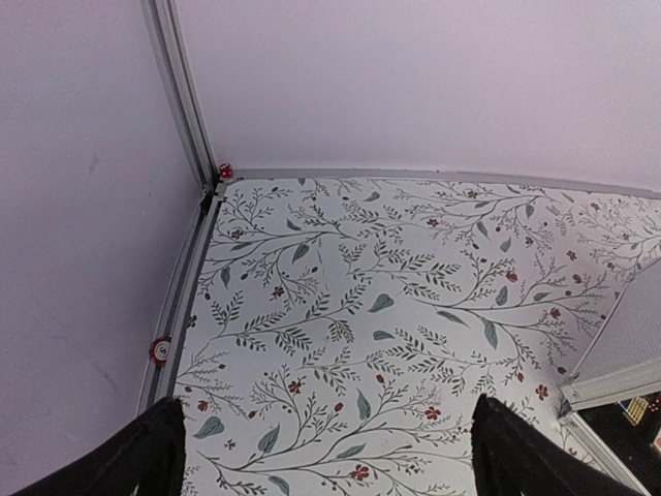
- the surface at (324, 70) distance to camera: 0.42 m
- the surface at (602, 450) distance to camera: 0.23 m
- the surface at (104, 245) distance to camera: 0.31 m
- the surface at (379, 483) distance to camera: 0.27 m
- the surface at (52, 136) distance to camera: 0.22 m
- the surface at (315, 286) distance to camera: 0.40 m
